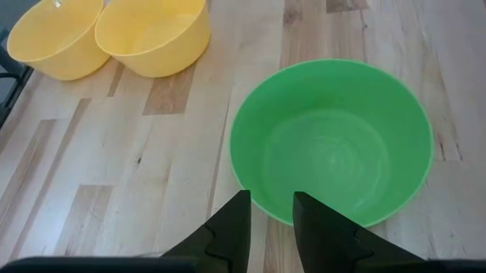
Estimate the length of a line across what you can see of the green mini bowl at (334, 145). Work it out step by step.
Physical size ≈ 11.8 cm
Opposite edges: (230, 139), (433, 146)
Size in pixels = sqrt((433 - 230)^2 + (146 - 139)^2) = 203 px
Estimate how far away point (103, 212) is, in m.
0.235
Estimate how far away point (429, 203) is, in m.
0.180
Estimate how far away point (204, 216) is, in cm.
21.3
